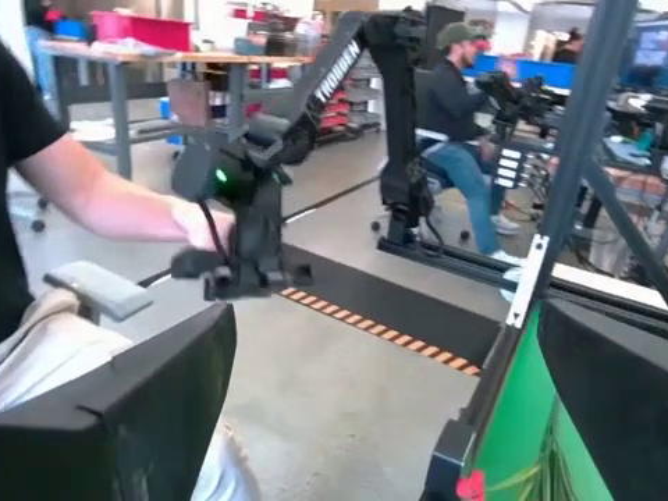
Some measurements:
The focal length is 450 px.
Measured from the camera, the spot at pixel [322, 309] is 2256 mm away.
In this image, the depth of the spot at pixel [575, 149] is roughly 648 mm.
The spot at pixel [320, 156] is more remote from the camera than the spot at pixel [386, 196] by 4392 mm.
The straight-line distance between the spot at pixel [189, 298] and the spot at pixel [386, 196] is 1643 mm.
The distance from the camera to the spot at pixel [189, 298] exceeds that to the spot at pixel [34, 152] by 1617 mm.
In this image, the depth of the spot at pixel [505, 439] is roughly 463 mm.
